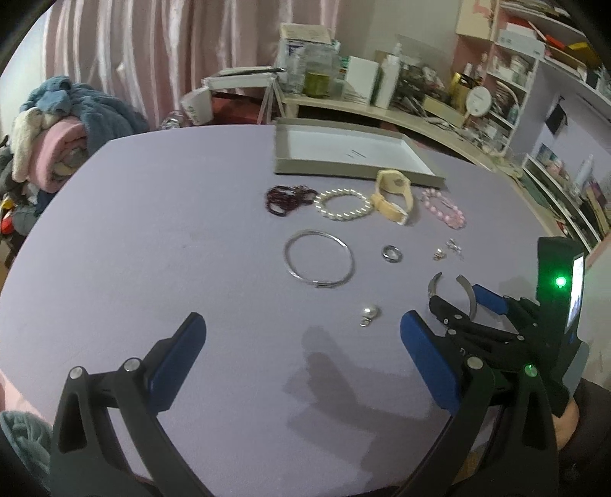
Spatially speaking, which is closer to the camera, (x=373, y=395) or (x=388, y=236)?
(x=373, y=395)

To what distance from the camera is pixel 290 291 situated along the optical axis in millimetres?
210

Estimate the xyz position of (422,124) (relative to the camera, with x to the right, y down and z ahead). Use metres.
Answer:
(0.473, -0.503, 0.755)

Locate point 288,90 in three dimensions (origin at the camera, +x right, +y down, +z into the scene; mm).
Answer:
(-59, -563, 691)

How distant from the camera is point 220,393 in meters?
0.145

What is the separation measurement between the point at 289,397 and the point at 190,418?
0.079 metres

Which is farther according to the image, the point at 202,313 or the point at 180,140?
the point at 180,140

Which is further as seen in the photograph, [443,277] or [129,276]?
[443,277]

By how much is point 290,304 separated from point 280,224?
0.328 feet

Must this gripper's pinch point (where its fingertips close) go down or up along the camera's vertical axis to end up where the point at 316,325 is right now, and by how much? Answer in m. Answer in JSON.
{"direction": "down", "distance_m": 0.029}

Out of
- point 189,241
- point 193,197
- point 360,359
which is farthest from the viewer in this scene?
point 193,197

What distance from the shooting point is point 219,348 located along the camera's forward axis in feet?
0.550

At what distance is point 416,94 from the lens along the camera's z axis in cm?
85.4

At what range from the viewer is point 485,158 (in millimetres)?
674

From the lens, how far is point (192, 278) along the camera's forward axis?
0.205 m

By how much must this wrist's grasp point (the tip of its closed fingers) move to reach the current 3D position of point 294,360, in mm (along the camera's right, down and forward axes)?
(-7, 52, 40)

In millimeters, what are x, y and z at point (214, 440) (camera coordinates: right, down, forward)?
(-65, 138, 118)

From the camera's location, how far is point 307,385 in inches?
6.20

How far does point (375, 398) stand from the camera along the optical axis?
0.154 metres

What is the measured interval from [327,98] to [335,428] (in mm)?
918

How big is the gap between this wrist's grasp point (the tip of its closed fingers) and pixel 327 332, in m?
0.070

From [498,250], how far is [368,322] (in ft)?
0.939

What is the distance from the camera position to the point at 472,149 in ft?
2.292

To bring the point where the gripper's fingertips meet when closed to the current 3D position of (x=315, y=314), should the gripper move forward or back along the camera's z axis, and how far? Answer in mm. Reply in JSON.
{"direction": "forward", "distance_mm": 68}

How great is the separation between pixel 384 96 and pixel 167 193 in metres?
0.862

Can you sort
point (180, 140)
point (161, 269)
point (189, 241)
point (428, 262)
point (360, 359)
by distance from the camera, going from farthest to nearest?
point (180, 140), point (428, 262), point (189, 241), point (161, 269), point (360, 359)

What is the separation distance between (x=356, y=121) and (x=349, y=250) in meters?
0.795
